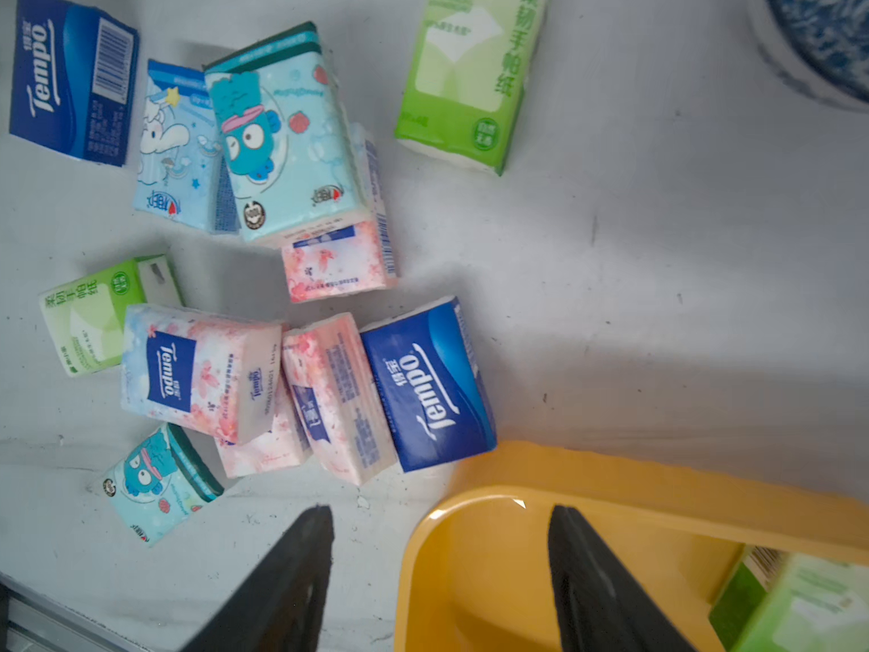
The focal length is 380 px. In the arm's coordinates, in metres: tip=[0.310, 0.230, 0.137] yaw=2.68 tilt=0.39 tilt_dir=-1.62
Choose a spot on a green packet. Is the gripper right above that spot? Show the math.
Green packet: at (487, 7)
Where the gripper would land: (474, 401)
Offset right in the image ≈ 0.004 m
Offset up in the image ≈ 0.161 m
Image right, in the arm's axes = (cos(yaw), sin(yaw)) = (cos(2.68), sin(2.68)) = (-0.895, 0.445)
Image up, in the arm's axes = (-sin(yaw), cos(yaw)) = (-0.445, -0.895)
Move = offset right × image right + offset up × image up = 0.004 × (-0.895, 0.445) + 0.161 × (-0.445, -0.895) = (-0.075, -0.142) m
New position = tip + move = (0.310, 0.230) + (-0.075, -0.142) = (0.235, 0.088) m
Distance to move = √((-0.075)² + (-0.142)²) = 0.161 m
Lined up (within 0.02 m)? 0.161 ≥ 0.02, so no
